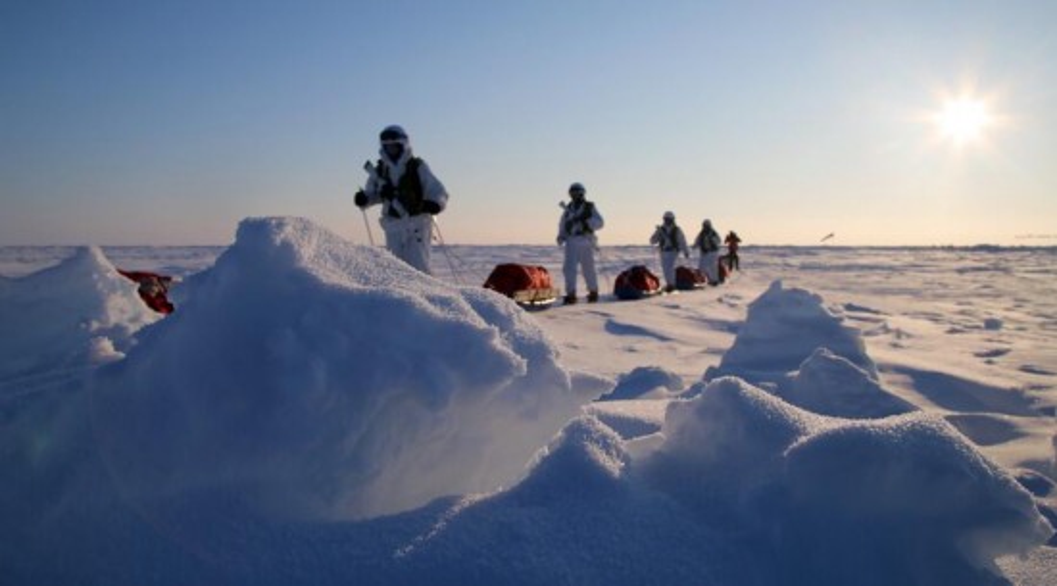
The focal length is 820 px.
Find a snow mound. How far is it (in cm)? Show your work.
Position in the image: (329, 385)
Edge pixels: (98, 389), (567, 381)
Apparent span = √((567 - 98)² + (389 - 381)²) = 469 px
Actual span ≈ 142.6 cm
Depth = focal length × actual span / apparent span = 820 × 142.6 / 469 = 249.3 cm
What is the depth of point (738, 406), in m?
2.629
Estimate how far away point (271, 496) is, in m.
2.400
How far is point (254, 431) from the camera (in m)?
2.416
